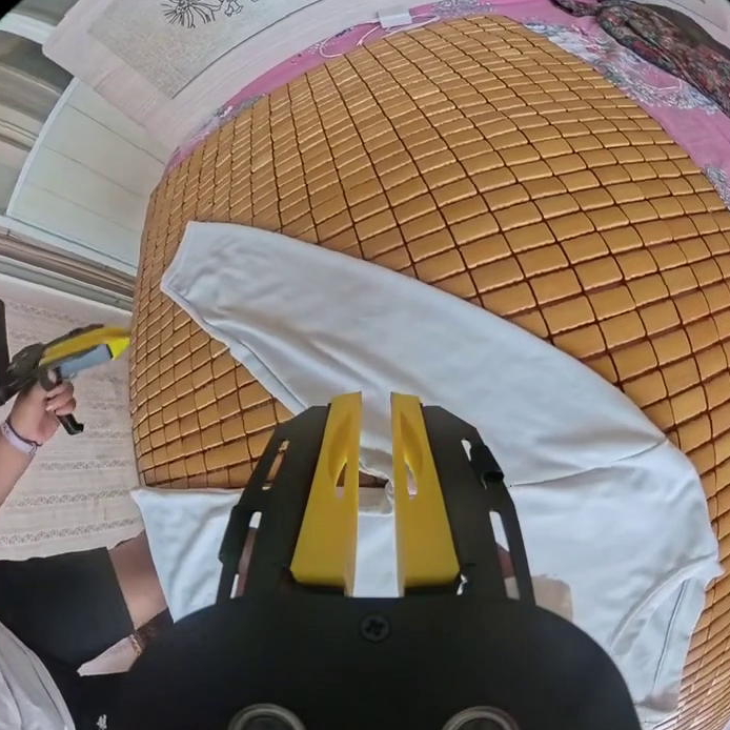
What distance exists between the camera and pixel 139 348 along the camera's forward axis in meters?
0.381

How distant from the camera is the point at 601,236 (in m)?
0.171

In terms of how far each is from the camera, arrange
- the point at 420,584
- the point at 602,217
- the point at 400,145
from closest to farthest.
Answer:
the point at 420,584
the point at 602,217
the point at 400,145

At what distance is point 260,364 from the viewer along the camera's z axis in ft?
0.854

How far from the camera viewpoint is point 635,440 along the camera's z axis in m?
0.135

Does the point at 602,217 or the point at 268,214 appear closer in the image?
the point at 602,217

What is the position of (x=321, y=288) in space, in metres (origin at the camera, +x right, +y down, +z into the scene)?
(-0.038, -0.066, 0.252)

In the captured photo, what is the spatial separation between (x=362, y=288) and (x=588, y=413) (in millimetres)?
189

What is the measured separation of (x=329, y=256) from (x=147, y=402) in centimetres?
31.9

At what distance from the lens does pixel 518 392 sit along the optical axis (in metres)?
0.177

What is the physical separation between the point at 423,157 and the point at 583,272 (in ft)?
0.594

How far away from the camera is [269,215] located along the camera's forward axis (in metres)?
0.305

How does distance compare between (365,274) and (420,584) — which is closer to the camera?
(420,584)

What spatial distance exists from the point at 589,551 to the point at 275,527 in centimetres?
20.2

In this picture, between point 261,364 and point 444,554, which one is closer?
point 444,554

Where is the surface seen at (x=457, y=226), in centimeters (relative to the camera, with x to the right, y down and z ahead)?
(7.2, -11.2, 21.8)

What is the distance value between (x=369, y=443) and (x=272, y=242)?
0.223 meters

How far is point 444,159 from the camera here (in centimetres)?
23.5

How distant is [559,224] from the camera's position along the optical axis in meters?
0.185

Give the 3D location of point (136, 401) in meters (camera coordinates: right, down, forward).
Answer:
(-0.342, 0.046, 0.363)

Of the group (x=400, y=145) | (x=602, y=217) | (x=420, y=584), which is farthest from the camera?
(x=400, y=145)

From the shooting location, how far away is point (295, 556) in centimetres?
5.7

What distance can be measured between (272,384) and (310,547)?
0.203m
